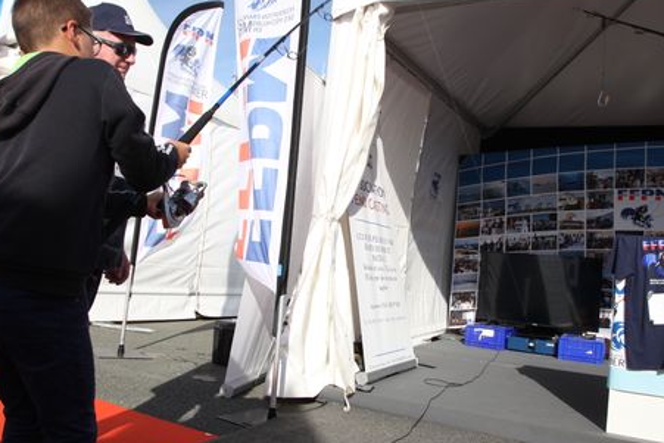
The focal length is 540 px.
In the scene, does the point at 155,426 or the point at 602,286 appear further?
the point at 602,286

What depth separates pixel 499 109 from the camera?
279 inches

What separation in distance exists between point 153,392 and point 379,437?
150 centimetres

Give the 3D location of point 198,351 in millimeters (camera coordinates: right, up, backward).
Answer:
(-1243, -1201, -5024)

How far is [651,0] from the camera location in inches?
187

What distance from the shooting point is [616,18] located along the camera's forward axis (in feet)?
16.7

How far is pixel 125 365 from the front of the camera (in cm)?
412

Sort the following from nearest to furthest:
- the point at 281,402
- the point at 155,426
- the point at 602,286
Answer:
the point at 155,426 → the point at 281,402 → the point at 602,286

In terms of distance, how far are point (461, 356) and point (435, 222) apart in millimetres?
1860

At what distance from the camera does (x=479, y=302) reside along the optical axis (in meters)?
7.10

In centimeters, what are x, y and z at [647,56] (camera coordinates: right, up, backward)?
(332, 174, -563)

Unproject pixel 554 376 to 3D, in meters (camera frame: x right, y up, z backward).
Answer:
(2.01, -1.40, -4.91)

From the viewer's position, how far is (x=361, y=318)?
401cm

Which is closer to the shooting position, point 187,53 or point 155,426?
point 155,426

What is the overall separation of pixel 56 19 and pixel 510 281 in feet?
21.1

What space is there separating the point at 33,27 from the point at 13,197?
48cm

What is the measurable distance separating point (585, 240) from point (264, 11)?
17.4 ft

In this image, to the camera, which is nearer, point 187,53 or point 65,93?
point 65,93

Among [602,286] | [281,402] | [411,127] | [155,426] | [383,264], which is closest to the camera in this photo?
[155,426]

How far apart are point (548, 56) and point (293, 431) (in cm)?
483

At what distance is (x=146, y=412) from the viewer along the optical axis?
10.1 feet

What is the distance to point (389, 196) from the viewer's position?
5.00 m

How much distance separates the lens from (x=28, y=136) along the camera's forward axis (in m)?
1.22
